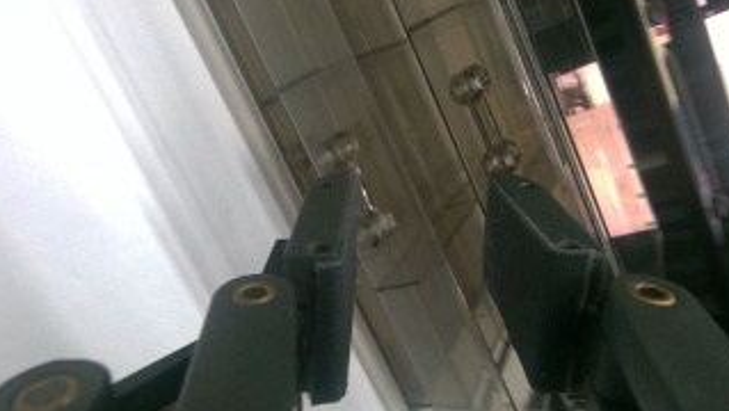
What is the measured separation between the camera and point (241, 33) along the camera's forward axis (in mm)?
186

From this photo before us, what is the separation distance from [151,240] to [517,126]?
11.5 cm

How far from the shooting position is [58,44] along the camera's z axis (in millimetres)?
138

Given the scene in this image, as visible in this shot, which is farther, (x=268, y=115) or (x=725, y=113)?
(x=725, y=113)

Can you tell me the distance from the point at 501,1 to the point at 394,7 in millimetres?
33

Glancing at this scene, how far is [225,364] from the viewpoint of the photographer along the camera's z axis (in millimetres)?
55

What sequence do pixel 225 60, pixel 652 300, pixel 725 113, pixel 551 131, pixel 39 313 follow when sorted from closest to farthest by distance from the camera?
pixel 652 300, pixel 39 313, pixel 551 131, pixel 225 60, pixel 725 113

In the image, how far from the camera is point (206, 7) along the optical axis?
18.4 centimetres

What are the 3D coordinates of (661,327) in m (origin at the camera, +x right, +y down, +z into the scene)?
(0.036, 0.015, 0.061)

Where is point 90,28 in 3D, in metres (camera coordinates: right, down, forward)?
(-0.082, -0.053, 0.146)

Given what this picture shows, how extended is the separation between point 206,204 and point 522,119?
0.345 ft

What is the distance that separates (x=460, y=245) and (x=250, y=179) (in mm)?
79

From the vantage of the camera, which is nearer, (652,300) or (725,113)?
(652,300)

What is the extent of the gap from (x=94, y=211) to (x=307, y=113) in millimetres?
79

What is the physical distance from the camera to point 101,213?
0.138m

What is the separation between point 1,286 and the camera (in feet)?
0.383

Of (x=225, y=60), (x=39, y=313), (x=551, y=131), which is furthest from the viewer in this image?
(x=225, y=60)

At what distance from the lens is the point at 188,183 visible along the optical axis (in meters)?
0.163

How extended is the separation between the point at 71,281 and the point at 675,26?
1288mm

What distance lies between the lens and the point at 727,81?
1071 mm

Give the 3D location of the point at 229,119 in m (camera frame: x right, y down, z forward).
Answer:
(-0.049, -0.032, 0.182)

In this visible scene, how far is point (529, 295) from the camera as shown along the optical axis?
81mm

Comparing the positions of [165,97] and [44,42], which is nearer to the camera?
[44,42]
